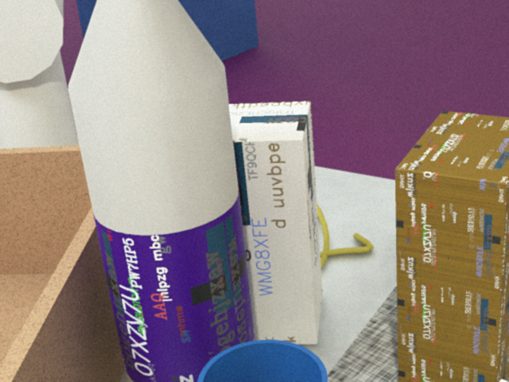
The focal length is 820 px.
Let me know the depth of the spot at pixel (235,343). 0.512 m
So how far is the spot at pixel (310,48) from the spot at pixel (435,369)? 3.136 m
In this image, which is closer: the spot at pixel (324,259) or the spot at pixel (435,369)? the spot at pixel (435,369)
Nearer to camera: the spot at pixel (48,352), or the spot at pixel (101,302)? the spot at pixel (48,352)
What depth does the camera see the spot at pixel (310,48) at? 3.581 m
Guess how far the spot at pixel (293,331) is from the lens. 0.604 m
